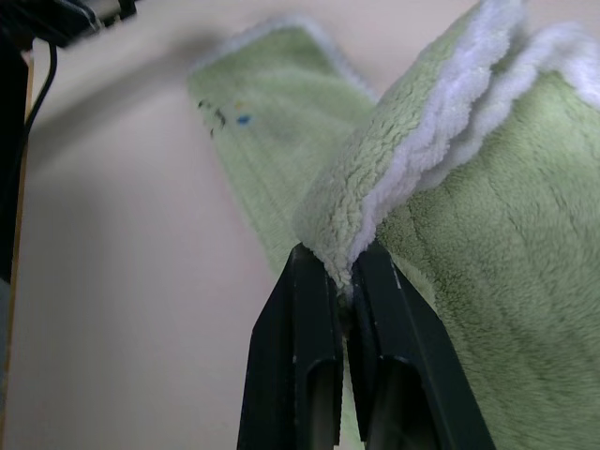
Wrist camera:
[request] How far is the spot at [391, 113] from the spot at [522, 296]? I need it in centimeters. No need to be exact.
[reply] They're about 6 centimeters apart.
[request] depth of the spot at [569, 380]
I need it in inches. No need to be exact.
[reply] The camera is 3 inches from the spot at [569, 380].
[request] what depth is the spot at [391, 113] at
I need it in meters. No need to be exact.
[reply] Close to 0.07 meters.
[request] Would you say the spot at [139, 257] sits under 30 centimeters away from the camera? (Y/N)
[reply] Y
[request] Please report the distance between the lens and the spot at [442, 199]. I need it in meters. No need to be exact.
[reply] I'd say 0.11 meters.
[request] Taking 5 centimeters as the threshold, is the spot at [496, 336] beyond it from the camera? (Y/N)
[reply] Y
